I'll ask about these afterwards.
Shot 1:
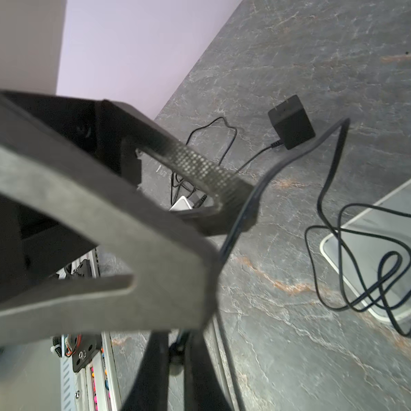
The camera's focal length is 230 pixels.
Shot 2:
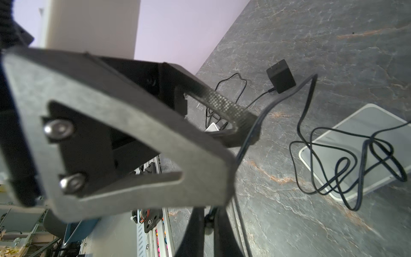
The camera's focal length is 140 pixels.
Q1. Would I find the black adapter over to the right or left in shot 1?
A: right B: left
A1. A

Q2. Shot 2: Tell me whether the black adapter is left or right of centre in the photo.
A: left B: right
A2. B

